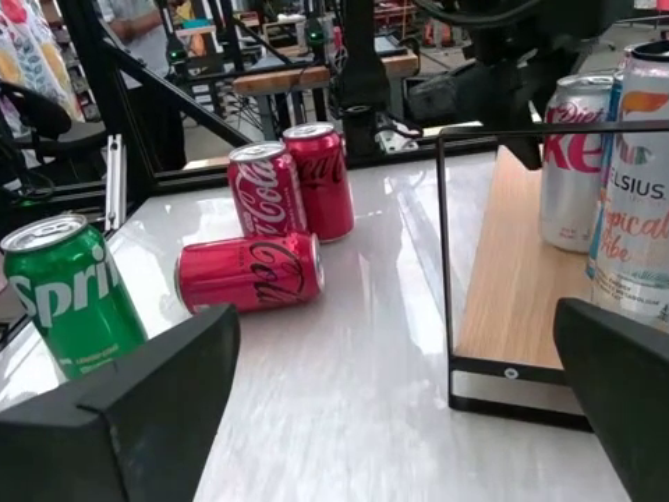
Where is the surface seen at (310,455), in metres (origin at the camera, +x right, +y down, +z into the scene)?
(-0.015, 0.125, 0.278)

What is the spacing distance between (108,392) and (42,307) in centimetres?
30.6

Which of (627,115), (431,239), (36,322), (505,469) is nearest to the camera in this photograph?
(627,115)

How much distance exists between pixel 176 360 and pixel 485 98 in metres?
0.276

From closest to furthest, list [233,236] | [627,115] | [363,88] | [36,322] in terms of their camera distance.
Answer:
[627,115] < [36,322] < [233,236] < [363,88]

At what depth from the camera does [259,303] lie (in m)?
0.396

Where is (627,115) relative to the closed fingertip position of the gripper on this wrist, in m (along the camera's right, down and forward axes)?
(0.120, -0.081, 0.094)

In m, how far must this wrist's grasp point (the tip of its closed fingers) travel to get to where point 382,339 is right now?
0.258

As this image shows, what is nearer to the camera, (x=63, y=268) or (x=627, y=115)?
(x=627, y=115)

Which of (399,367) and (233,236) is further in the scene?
(233,236)

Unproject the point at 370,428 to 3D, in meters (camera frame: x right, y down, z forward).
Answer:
(0.023, 0.113, 0.289)

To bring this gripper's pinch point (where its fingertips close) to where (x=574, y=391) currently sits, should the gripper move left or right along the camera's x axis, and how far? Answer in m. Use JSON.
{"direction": "right", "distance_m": 0.038}

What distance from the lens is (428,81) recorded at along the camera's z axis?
30.4cm

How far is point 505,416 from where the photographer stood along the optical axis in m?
0.277

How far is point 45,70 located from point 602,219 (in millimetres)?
3641

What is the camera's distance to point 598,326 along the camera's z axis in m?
0.087

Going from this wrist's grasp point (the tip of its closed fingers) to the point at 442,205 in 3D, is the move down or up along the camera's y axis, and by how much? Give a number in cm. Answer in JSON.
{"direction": "up", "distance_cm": 4.1}

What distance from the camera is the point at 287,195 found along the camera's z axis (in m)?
0.430

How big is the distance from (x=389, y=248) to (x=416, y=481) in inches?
10.57

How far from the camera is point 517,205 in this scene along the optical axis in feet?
1.407

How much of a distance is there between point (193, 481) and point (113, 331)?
0.973 ft

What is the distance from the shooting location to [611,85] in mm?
261

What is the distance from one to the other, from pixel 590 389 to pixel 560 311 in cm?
1.9

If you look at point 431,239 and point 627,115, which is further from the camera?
point 431,239

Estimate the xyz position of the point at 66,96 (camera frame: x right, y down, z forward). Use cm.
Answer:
(-185.2, -106.4, 319.8)

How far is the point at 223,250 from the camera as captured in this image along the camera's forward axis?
1.297 ft

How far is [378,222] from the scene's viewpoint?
21.44 inches
